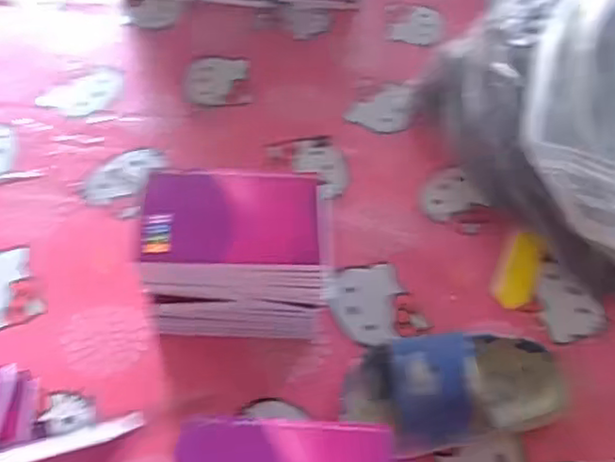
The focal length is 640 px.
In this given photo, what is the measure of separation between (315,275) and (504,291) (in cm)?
21.2

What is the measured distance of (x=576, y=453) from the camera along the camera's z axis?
0.510 meters

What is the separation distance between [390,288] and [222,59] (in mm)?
327

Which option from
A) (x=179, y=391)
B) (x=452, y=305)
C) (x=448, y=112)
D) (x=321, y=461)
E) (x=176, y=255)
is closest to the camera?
(x=321, y=461)

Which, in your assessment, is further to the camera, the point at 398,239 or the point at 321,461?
the point at 398,239

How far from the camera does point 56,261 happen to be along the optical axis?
56.1 centimetres

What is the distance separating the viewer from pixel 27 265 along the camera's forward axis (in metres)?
0.555

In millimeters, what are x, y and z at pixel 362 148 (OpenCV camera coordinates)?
(58, -87, 675)

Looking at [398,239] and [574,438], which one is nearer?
[574,438]

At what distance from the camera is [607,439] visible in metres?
0.505

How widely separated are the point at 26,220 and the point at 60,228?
32 mm

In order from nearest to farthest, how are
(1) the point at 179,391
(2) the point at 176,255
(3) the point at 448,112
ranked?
(2) the point at 176,255 → (1) the point at 179,391 → (3) the point at 448,112

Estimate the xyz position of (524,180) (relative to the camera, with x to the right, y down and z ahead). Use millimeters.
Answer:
(197, -46, 581)

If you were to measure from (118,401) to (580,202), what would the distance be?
381 millimetres

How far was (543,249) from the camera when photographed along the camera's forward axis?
578mm

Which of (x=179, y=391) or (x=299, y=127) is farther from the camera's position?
(x=299, y=127)

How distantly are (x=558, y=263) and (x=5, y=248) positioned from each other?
48.9 cm

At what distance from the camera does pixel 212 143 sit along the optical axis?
2.191 ft

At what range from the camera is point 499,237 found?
0.590 meters

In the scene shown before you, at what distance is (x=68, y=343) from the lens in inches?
20.01

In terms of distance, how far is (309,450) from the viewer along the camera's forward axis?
39.9cm

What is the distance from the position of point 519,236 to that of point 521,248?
0.038 feet

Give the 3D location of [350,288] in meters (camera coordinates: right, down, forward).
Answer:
(0.038, 0.051, 0.565)
